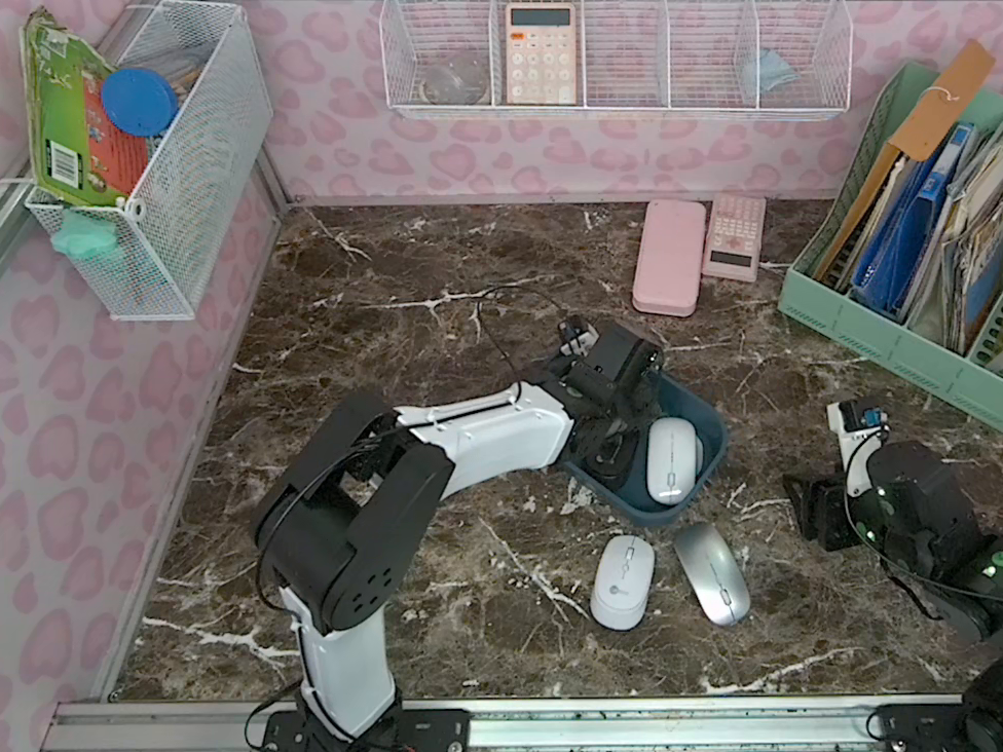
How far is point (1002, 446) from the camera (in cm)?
95.9
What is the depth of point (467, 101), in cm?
97.5
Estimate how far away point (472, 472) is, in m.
0.563
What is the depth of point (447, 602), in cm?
84.5
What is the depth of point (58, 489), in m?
0.794
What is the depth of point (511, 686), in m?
0.788
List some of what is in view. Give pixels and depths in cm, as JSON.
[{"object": "teal storage box", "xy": [633, 495], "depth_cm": 91.9}, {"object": "white flat mouse", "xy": [621, 590], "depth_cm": 82.4}, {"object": "white rounded mouse", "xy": [675, 456], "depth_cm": 92.7}, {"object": "pink calculator in basket", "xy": [541, 40], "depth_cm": 96.0}, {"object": "pink pencil case", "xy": [671, 252], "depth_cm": 114.1}, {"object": "blue folder", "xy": [892, 257], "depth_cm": 99.9}]
